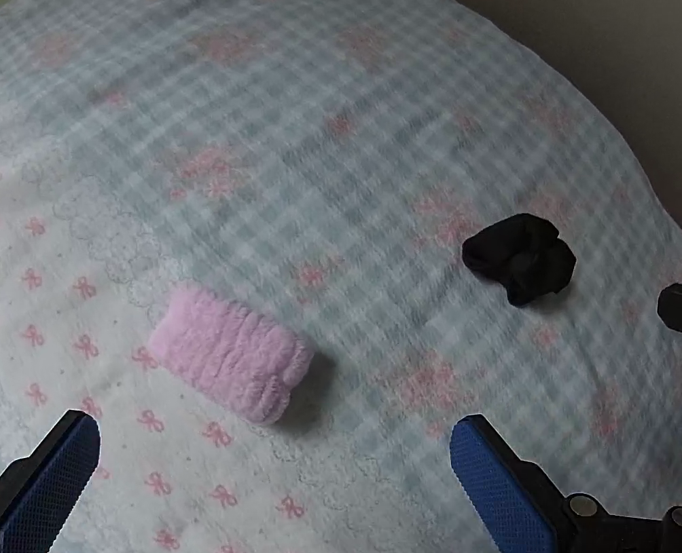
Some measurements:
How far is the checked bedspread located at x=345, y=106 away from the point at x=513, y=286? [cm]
16.9 centimetres
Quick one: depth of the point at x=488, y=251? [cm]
25.0 centimetres
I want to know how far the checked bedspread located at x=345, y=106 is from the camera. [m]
0.286 metres
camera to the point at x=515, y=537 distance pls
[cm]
7.4 centimetres
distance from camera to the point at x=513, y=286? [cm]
25.6 centimetres
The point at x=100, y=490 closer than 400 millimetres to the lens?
Yes
